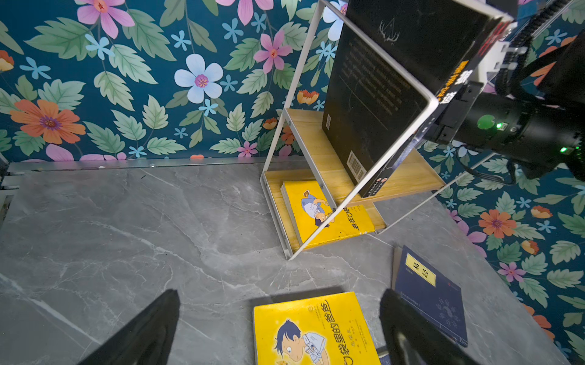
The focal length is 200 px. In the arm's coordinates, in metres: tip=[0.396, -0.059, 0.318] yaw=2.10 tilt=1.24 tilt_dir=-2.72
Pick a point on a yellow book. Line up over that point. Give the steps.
Yellow book: pixel (311, 331)
Spot straight below the gripper: (217, 363)
Error right in the image ≈ 0.149 m
Error up in the image ≈ 0.041 m
Image right, in the arm's axes = (cos(yaw), sin(yaw)) = (cos(2.10), sin(2.10)) = (-0.505, 0.863)
Image up, in the arm's axes = (-sin(yaw), cos(yaw)) = (-0.863, -0.505)
Move = error right * image right + error up * image up = 0.149 * (-0.505, 0.863) + 0.041 * (-0.863, -0.505) = (-0.111, 0.108) m
Target = tip + move = (0.396, -0.059) + (-0.111, 0.108) = (0.285, 0.049) m
Length of the move = sqrt((-0.111)^2 + 0.108^2) = 0.155 m
Lined up before moving (within 0.02 m)? 0.155 >= 0.02, so no
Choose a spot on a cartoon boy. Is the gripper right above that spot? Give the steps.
Cartoon boy: pixel (311, 203)
Spot straight below the gripper: (217, 363)
Error right in the image ≈ 0.152 m
Error up in the image ≈ 0.267 m
Image right, in the arm's axes = (cos(yaw), sin(yaw)) = (cos(2.10), sin(2.10)) = (-0.505, 0.863)
Image up, in the arm's axes = (-sin(yaw), cos(yaw)) = (-0.863, -0.505)
Move = error right * image right + error up * image up = 0.152 * (-0.505, 0.863) + 0.267 * (-0.863, -0.505) = (-0.307, -0.004) m
Target = tip + move = (0.396, -0.059) + (-0.307, -0.004) = (0.089, -0.063) m
Length of the move = sqrt((-0.307)^2 + (-0.004)^2) = 0.307 m
Lined up (within 0.02 m)? 0.307 >= 0.02, so no
